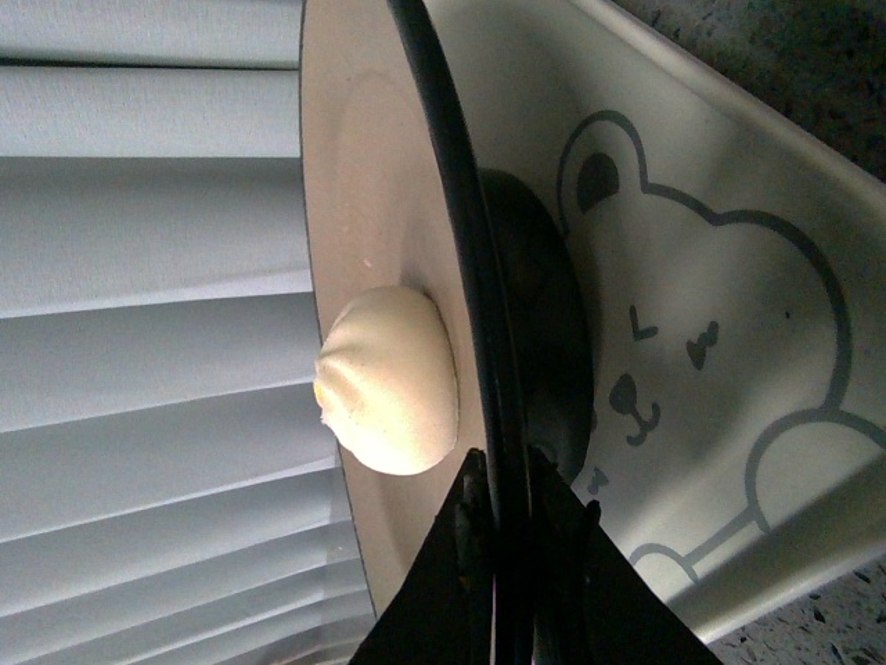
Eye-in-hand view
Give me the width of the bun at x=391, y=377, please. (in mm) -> Maybe 43 millimetres.
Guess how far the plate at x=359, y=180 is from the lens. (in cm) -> Estimated at 20.1 centimetres.
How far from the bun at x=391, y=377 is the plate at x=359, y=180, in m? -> Close to 0.085 metres.
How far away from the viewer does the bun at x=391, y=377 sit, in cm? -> Maybe 15.4 centimetres.
